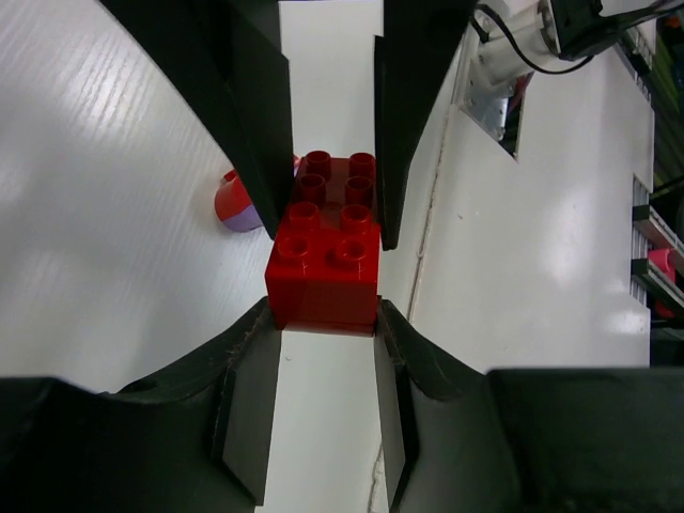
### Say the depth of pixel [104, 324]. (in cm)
Maybe 24.0 cm.

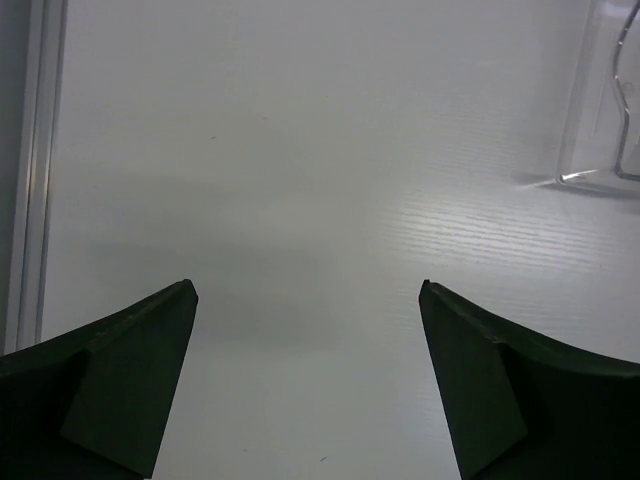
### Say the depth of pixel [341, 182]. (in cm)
Maybe 29.4 cm.

